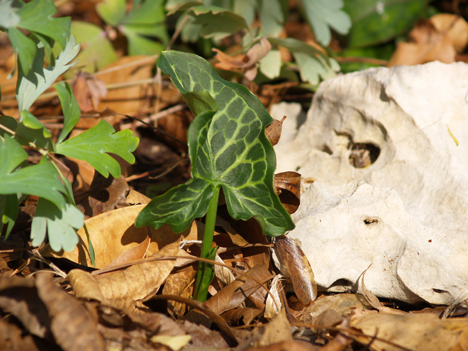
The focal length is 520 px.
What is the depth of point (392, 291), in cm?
29.2
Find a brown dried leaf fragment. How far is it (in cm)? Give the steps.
Pixel: (117, 237)
Opposite edges: (41, 251), (194, 222)
Apparent span = sqrt((194 - 41)^2 + (251 - 222)^2) = 156 px
Physical span ≈ 8.9 cm
Depth = focal length * physical span / apparent span = 520 * 8.9 / 156 = 29.7 cm
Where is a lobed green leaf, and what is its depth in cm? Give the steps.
Pixel: (100, 147)
Opposite edges: (55, 147), (135, 148)
Apparent span = sqrt((135 - 55)^2 + (148 - 147)^2) = 80 px
Physical span ≈ 4.3 cm
Depth = focal length * physical span / apparent span = 520 * 4.3 / 80 = 27.9 cm
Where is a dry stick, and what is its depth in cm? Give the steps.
Pixel: (183, 257)
Opposite edges: (92, 271), (268, 289)
Apparent span = sqrt((268 - 92)^2 + (289 - 271)^2) = 177 px
Physical span ≈ 9.2 cm
Depth = focal length * physical span / apparent span = 520 * 9.2 / 177 = 27.0 cm
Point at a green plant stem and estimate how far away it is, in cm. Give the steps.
Pixel: (207, 250)
Opposite edges: (200, 300), (217, 186)
Apparent span = sqrt((217 - 200)^2 + (300 - 186)^2) = 115 px
Physical span ≈ 6.2 cm
Depth = focal length * physical span / apparent span = 520 * 6.2 / 115 = 28.0 cm
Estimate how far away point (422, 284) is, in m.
0.282
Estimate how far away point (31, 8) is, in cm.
25.5
